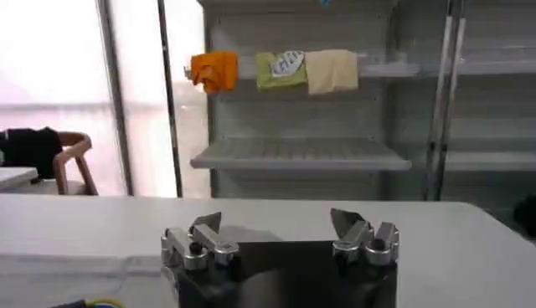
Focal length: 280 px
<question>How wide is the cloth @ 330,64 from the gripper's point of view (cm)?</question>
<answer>19.0 centimeters</answer>
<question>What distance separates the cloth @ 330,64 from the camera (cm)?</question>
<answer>103.4 centimeters</answer>
